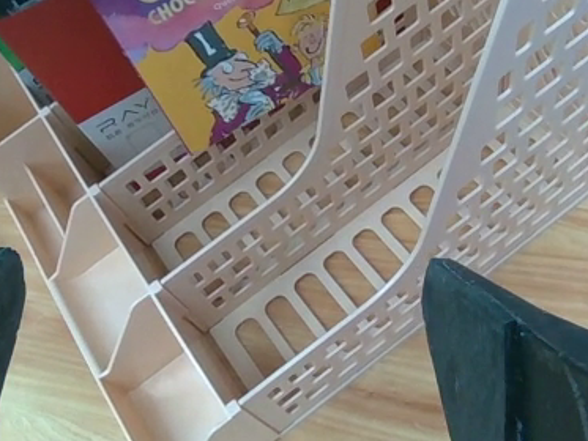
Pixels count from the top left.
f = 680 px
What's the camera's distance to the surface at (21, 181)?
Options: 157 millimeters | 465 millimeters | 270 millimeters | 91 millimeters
465 millimeters
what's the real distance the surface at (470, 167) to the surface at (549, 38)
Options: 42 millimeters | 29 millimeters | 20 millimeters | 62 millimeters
62 millimeters
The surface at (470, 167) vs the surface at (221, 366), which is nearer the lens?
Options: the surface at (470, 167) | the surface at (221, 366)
the surface at (470, 167)
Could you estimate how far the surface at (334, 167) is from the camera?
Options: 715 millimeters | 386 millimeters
386 millimeters
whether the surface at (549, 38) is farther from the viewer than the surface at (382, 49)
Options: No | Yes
No
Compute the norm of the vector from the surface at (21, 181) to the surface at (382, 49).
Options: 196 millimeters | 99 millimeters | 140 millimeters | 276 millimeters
276 millimeters
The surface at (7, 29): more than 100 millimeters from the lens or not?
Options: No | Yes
Yes
